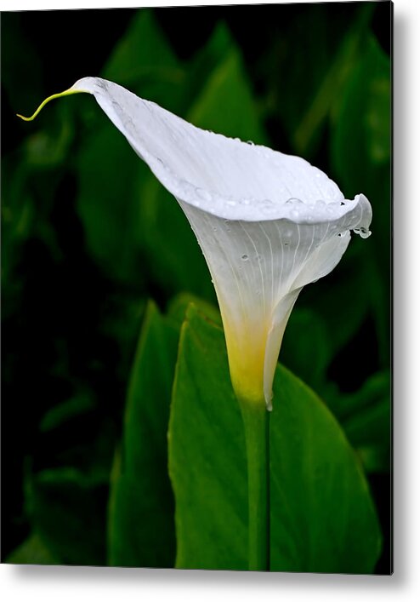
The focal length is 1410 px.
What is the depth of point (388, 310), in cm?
66.6
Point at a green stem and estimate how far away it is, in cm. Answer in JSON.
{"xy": [257, 482], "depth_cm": 55.9}
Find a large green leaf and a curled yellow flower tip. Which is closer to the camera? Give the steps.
Large green leaf: pixel (297, 472), depth ≈ 65.8 cm
Curled yellow flower tip: pixel (48, 100), depth ≈ 52.0 cm
Depths: 52.0 < 65.8
Answer: curled yellow flower tip
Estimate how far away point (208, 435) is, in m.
0.66
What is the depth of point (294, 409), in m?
0.65
